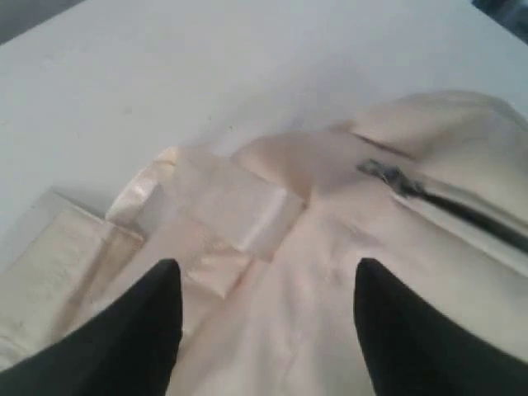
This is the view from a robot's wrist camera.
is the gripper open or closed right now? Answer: it's open
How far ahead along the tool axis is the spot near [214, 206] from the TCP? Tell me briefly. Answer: Close to 14.4 cm.
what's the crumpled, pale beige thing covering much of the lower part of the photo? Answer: it looks like a piece of fabric, maybe a garment.
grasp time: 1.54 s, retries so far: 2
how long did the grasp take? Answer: the grasp took 1.54 s.
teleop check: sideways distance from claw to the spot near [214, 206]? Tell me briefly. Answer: About 3.3 cm left, I think.
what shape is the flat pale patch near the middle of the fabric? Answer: roughly rectangular
